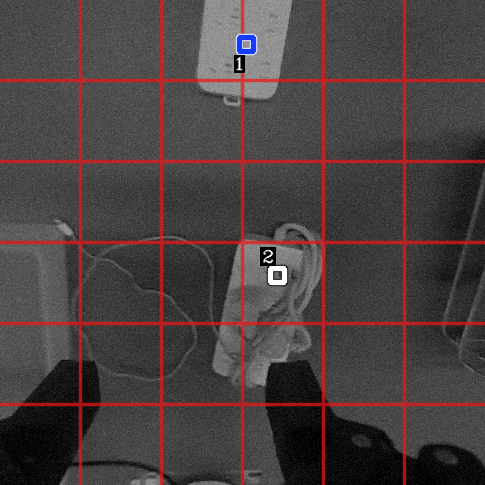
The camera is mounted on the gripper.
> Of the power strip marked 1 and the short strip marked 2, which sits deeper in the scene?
short strip
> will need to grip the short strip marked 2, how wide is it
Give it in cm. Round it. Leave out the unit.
9
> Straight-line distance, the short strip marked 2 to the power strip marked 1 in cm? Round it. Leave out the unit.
24
